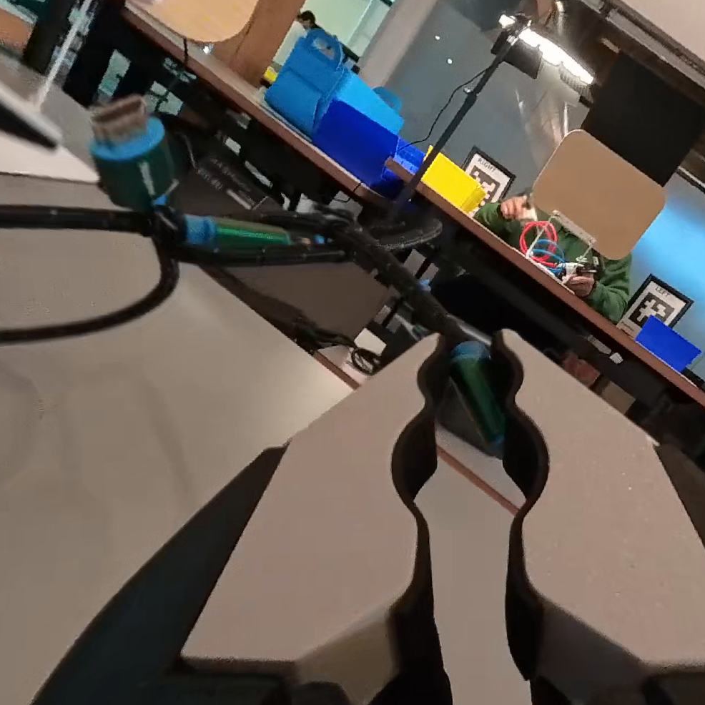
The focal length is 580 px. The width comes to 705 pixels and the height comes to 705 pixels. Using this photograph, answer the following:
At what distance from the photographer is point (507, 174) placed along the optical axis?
263.3 cm

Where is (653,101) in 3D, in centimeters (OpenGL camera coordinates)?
(76.8, 63.0, -136.5)

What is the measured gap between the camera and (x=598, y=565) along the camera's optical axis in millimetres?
68

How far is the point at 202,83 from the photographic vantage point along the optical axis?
214.4 centimetres

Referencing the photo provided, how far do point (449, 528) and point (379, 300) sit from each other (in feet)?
0.97

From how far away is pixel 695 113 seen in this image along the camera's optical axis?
4.296ft

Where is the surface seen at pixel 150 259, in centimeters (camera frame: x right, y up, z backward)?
(-14.9, 7.0, -50.3)

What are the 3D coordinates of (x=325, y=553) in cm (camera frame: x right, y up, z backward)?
(-0.3, -2.7, -7.8)

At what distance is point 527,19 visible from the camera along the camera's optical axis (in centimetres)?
150.5

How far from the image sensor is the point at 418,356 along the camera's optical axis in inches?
4.74

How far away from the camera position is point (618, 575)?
0.07 meters

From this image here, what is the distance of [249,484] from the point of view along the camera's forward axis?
0.09 meters

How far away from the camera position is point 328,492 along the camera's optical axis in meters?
0.09
